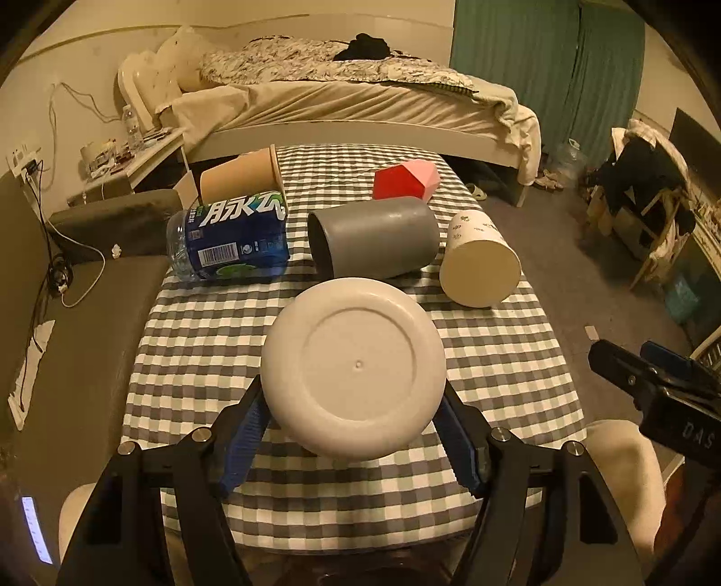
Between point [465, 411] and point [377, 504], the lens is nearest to point [465, 411].
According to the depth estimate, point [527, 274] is 40in from the camera.
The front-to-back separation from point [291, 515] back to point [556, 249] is 40in.
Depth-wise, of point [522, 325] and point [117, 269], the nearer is point [522, 325].
